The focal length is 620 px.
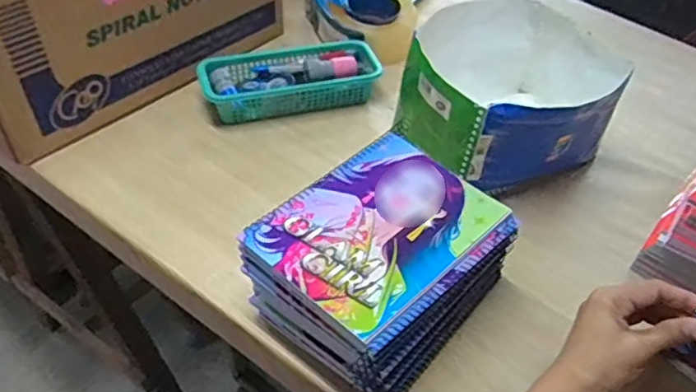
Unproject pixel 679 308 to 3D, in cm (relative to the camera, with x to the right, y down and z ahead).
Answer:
(25.2, 8.5, 44.9)

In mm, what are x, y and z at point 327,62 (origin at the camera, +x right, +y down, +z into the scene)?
(-27, -178, 840)

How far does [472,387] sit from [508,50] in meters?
0.49

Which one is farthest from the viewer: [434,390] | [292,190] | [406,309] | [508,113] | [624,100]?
[624,100]

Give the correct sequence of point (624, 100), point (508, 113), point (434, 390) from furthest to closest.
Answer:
point (624, 100), point (508, 113), point (434, 390)

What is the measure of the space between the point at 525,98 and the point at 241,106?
0.41 metres

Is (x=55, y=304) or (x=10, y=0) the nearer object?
(x=10, y=0)

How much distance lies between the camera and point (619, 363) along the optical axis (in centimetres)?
43.0

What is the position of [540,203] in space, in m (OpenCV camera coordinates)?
(0.239, 0.009, 0.751)

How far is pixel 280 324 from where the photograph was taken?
0.56 metres

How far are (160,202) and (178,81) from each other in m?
0.21

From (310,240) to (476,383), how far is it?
206 mm

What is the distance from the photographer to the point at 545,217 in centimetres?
72.6

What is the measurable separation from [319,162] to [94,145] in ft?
0.93

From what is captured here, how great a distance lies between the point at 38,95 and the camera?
0.71 meters

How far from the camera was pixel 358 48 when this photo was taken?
0.87 metres

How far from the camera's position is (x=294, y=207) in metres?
0.55

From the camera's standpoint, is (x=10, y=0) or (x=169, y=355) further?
(x=169, y=355)

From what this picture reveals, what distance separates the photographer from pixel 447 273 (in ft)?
1.67

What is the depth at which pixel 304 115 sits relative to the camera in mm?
823

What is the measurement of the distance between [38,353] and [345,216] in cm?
139.5

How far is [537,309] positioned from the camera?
62.7 centimetres

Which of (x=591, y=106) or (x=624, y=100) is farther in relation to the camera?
(x=624, y=100)
